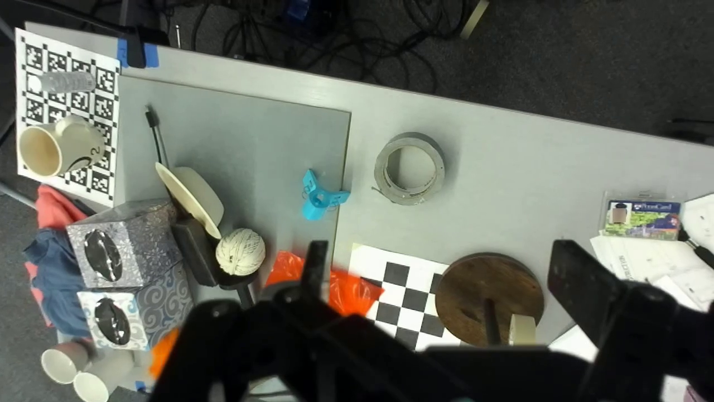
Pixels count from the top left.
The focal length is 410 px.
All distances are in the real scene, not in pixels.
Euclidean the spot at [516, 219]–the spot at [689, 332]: 21.3 inches
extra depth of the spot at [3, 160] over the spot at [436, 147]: 47.6 inches
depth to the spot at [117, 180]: 31.2 inches
